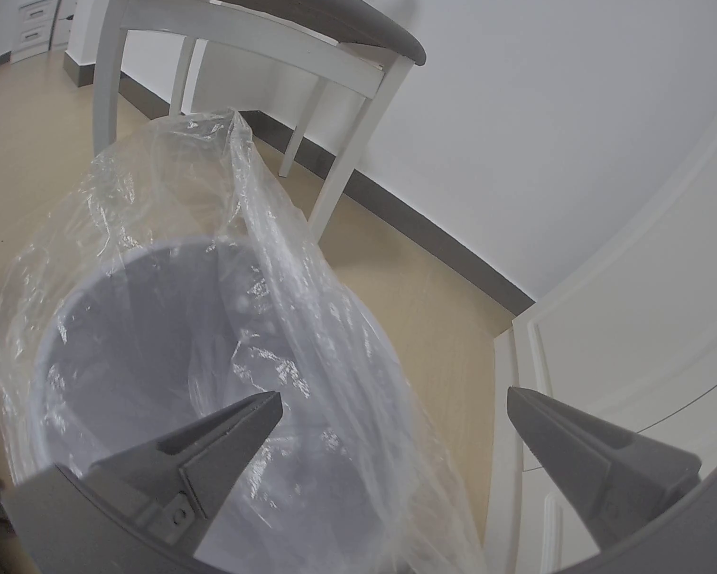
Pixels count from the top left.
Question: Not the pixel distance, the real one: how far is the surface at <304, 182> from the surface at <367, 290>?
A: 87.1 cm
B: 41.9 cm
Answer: B

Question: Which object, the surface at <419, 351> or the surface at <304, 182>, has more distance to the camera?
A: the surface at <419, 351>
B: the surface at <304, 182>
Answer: B

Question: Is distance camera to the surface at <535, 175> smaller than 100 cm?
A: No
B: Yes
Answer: B

